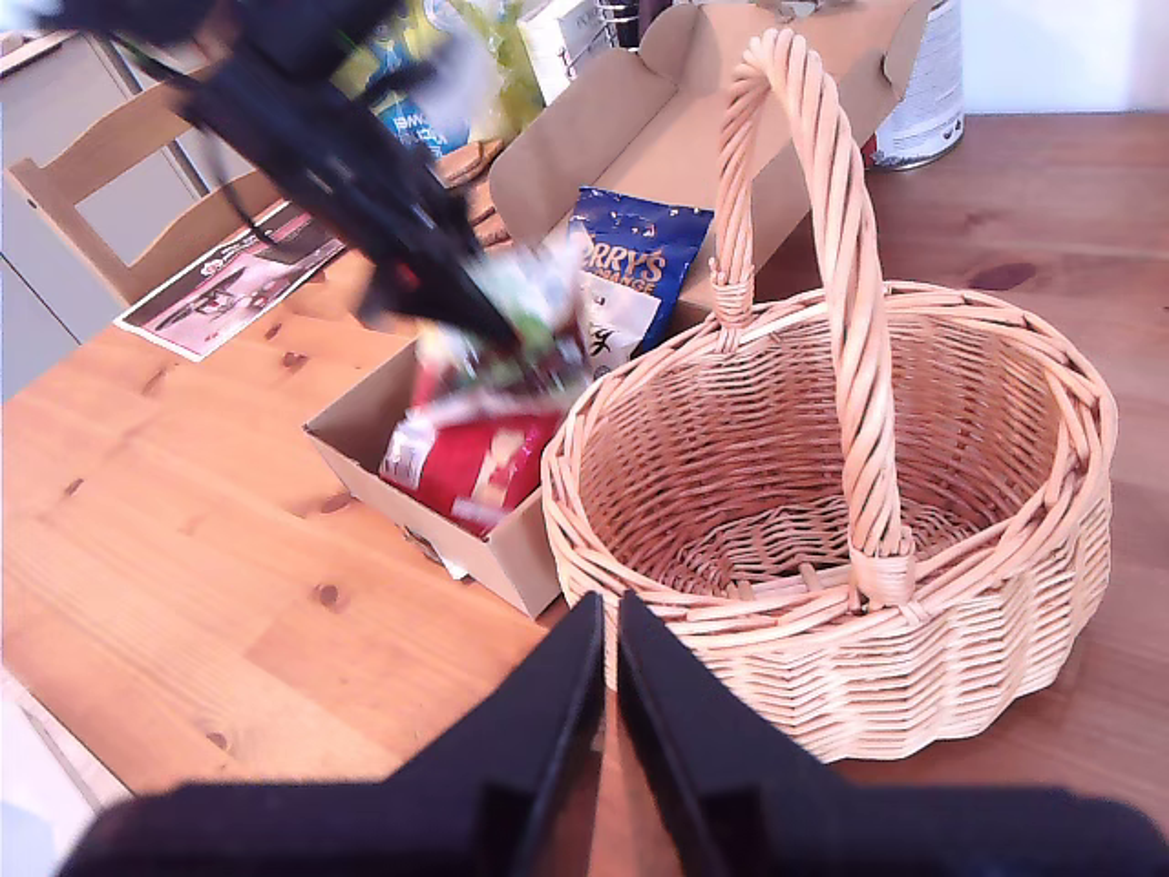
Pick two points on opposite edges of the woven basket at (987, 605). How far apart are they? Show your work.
Real span ≈ 18.9 cm
Opposite edges: (690, 330), (1110, 563)
Span in pixels = √((1110 - 690)² + (563 - 330)²) = 480 px
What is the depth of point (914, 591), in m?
0.258
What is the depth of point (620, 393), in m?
0.371
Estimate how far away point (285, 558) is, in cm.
54.0
